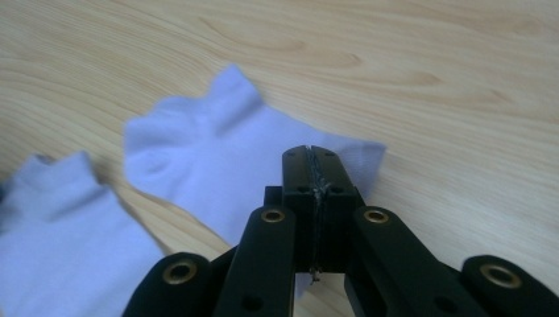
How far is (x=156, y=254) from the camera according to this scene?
0.505 ft

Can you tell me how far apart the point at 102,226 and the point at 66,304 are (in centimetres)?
4.1

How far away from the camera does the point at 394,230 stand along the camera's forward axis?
2.63 inches

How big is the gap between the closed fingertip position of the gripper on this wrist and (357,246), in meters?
0.046

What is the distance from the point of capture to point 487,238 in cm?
13.5

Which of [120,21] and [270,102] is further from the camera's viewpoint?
[120,21]

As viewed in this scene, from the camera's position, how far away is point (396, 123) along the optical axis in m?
0.168

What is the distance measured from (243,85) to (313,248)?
132mm

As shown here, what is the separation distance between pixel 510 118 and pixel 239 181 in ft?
0.510

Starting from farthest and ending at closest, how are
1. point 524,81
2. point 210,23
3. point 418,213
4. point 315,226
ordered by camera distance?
point 210,23 > point 524,81 > point 418,213 > point 315,226

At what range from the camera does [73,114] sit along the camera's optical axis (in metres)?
0.215

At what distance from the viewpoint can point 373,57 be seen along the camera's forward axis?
0.191 meters

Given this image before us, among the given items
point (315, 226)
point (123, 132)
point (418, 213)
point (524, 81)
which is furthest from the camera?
point (123, 132)

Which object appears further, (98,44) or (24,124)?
(98,44)

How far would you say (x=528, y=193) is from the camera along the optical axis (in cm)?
14.0

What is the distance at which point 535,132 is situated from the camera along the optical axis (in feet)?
0.500

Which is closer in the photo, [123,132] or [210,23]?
[123,132]

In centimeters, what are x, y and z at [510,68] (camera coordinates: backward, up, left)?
(-17.1, 5.4, -14.0)

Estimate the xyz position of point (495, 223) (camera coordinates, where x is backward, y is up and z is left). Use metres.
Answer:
(-0.137, -0.032, -0.104)

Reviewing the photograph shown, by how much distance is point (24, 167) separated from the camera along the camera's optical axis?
193 millimetres

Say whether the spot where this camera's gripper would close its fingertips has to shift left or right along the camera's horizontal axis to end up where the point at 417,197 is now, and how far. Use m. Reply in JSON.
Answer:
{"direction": "right", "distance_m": 0.063}

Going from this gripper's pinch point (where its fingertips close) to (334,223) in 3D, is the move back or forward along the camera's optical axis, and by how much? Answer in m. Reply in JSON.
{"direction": "back", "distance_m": 0.034}

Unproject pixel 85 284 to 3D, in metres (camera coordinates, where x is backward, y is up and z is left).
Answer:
(-0.152, -0.068, 0.104)

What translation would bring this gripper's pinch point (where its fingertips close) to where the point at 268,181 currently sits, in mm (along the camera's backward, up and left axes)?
(-45, -6, 15)

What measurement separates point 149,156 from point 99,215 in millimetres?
45

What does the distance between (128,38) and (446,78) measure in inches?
9.70

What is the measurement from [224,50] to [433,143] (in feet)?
0.517
